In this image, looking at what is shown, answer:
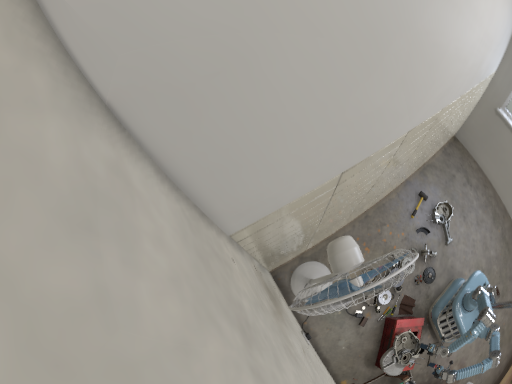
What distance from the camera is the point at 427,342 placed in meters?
0.94

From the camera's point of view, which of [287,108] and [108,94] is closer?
[108,94]

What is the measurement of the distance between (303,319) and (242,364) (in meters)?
1.49

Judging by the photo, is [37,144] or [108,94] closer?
[37,144]

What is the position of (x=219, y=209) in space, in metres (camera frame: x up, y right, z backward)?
(-0.027, -0.057, -0.313)

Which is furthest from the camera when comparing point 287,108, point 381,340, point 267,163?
point 381,340

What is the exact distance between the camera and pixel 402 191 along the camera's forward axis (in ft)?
5.24

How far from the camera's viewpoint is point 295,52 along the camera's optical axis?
0.490 feet

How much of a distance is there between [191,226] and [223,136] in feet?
0.32

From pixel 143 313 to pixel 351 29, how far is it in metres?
0.27

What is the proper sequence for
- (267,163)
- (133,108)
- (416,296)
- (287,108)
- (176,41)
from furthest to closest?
1. (416,296)
2. (267,163)
3. (287,108)
4. (133,108)
5. (176,41)

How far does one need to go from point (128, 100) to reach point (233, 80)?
8.5 centimetres

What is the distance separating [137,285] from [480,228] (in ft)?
9.25

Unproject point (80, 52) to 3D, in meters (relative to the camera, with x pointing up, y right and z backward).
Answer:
(0.086, -0.109, -0.070)

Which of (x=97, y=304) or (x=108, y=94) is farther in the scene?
(x=108, y=94)

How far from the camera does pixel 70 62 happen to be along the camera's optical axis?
67 mm

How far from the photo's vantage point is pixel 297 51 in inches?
5.88

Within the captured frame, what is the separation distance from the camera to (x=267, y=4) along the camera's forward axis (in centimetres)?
10.3

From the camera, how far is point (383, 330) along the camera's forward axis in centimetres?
110.6

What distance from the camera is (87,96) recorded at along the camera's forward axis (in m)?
0.08

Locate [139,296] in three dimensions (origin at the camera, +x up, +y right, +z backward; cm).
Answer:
(-4.3, -4.8, -6.6)

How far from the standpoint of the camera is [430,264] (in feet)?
4.09

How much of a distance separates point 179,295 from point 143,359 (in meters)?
0.05
